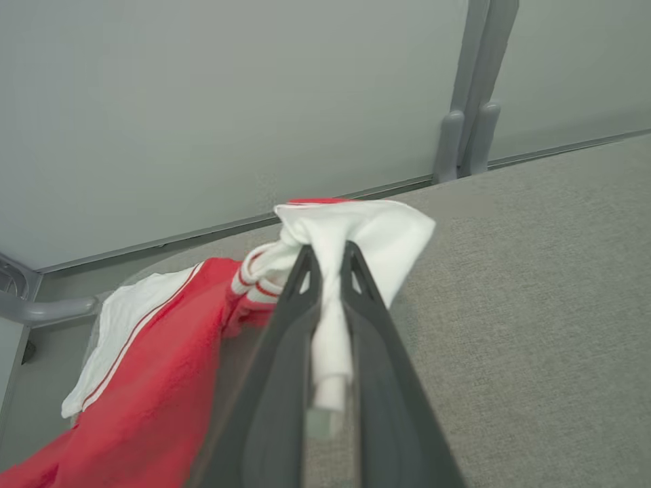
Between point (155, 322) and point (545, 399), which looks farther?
point (155, 322)

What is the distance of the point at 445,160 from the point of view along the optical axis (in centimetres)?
67.7

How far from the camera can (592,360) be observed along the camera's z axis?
0.240 meters

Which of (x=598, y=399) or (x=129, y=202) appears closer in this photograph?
(x=598, y=399)

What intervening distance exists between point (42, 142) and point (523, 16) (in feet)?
2.487

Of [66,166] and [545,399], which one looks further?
[66,166]

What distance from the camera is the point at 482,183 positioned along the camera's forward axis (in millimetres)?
353

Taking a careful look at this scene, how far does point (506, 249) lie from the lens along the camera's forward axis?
29.8cm

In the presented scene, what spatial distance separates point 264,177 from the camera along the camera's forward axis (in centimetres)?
64.4

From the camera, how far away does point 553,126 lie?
26.02 inches

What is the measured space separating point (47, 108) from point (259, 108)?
1.003ft

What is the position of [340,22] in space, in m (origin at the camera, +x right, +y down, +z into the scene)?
(0.021, -0.300, 0.433)

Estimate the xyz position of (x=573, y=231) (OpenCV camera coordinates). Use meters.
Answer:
(0.225, -0.012, 0.299)

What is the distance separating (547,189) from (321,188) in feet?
1.431

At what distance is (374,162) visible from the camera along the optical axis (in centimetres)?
66.0

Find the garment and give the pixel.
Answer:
[158,358]

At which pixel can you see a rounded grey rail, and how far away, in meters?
[15, 308], 0.638 meters

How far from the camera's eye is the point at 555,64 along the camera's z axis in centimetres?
54.3

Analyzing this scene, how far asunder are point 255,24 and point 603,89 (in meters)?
0.641
